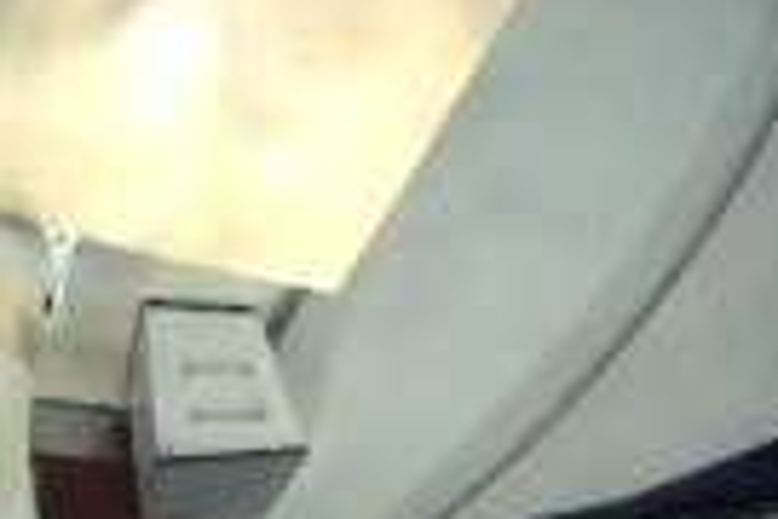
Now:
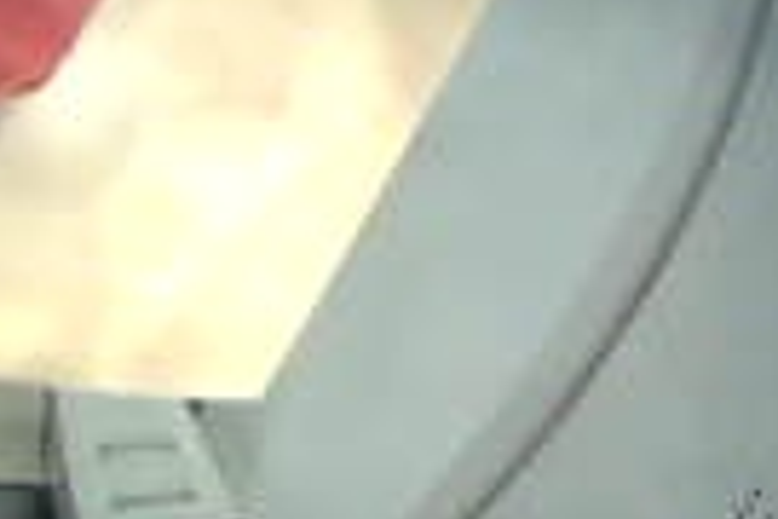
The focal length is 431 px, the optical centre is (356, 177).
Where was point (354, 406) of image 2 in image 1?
[418, 340]
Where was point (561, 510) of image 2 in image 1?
[602, 454]
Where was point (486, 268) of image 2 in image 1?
[552, 214]
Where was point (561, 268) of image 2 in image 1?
[622, 216]
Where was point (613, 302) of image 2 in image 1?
[669, 253]
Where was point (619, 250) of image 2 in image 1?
[678, 202]
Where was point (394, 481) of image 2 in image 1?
[449, 414]
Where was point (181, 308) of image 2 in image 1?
[275, 199]
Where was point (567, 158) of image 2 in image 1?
[634, 112]
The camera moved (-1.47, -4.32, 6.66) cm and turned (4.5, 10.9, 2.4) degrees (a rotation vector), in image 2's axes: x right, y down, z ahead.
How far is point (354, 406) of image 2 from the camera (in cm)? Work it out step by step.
In image 1: (418, 340)
Lens distortion: too large to triangulate
Depth by eye ≈ 84.0 cm
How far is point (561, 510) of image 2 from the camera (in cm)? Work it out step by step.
In image 1: (602, 454)
Lens distortion: too large to triangulate
Depth by eye ≈ 53.8 cm
